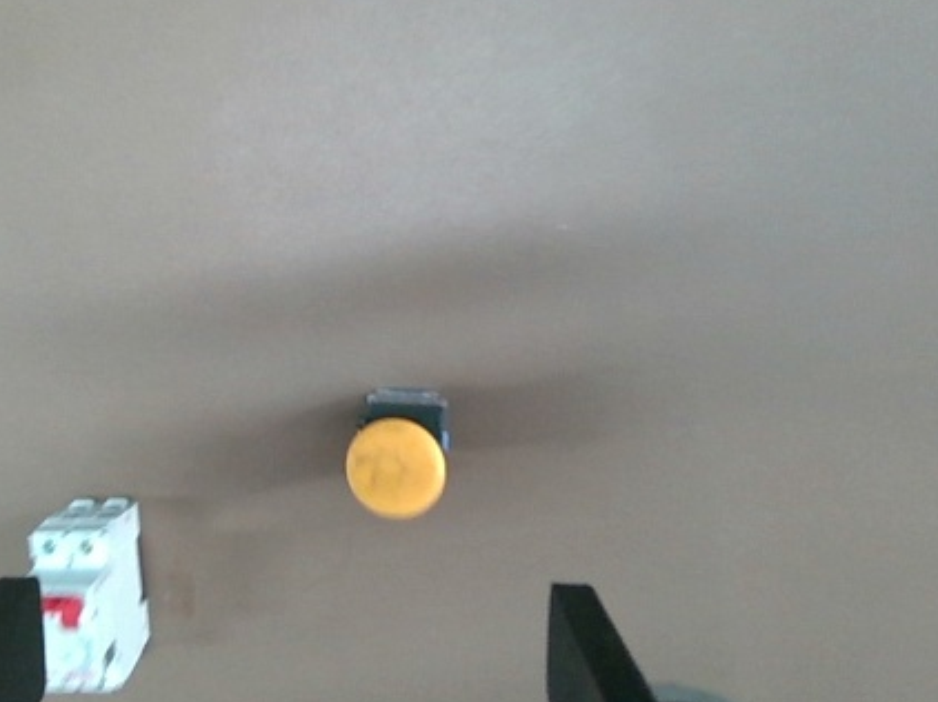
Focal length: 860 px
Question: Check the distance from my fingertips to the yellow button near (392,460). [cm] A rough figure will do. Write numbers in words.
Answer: Eighteen centimetres

